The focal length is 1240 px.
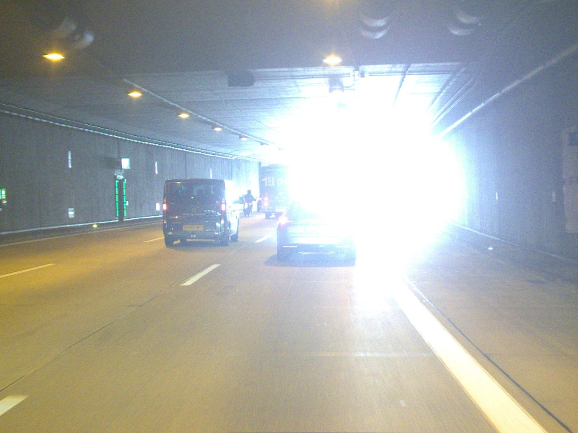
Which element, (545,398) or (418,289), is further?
(418,289)

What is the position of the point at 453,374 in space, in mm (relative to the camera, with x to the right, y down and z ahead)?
(1385, 1325, 10432)

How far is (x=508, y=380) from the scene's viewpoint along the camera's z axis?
1018 centimetres

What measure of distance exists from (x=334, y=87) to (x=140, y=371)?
3265cm

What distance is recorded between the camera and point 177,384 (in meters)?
9.97

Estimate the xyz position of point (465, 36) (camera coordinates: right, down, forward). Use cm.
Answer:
(459, -466, 3213)

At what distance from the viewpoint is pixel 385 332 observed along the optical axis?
13.6m

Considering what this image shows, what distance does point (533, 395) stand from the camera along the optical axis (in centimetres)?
936

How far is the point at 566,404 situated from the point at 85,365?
4.31 meters

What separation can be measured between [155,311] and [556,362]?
612cm

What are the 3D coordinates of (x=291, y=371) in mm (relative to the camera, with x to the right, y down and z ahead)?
(23, 1332, 10719)

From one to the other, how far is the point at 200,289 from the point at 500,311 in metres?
5.16

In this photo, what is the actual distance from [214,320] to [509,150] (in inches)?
871

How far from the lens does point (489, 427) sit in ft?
26.6

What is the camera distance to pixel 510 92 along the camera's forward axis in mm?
32185

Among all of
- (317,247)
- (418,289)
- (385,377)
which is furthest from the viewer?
(317,247)

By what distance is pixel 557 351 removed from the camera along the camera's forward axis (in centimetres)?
1203

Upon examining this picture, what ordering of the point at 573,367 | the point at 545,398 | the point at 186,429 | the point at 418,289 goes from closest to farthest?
the point at 186,429 → the point at 545,398 → the point at 573,367 → the point at 418,289

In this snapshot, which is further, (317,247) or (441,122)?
(441,122)

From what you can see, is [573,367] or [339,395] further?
[573,367]

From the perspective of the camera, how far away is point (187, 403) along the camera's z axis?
9.00 metres

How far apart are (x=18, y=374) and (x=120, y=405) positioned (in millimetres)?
1755

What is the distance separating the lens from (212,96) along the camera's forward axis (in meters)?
45.4
